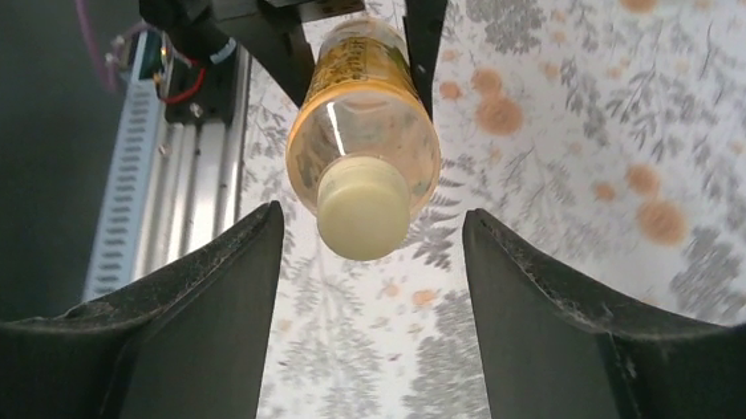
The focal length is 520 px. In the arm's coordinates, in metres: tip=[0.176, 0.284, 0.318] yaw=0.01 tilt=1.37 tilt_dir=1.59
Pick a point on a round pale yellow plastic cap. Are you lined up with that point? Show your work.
Round pale yellow plastic cap: pixel (363, 192)
Spot straight below the gripper: (374, 233)
Offset right in the picture ≈ -0.003 m
Offset up in the picture ≈ 0.009 m
Picture right, in the arm's axes = (cos(yaw), sin(yaw)) = (cos(0.01), sin(0.01)) = (1.000, 0.010)
Picture up, in the arm's axes = (-sin(yaw), cos(yaw)) = (-0.010, 1.000)
Move = offset right × picture right + offset up × picture up = -0.003 × (1.000, 0.010) + 0.009 × (-0.010, 1.000) = (-0.003, 0.009) m
New position = tip + move = (0.176, 0.284) + (-0.003, 0.009) = (0.173, 0.293) m
Distance to move = √((-0.003)² + 0.009²) = 0.009 m
Lined up (within 0.02 m)? 0.009 < 0.02, so yes
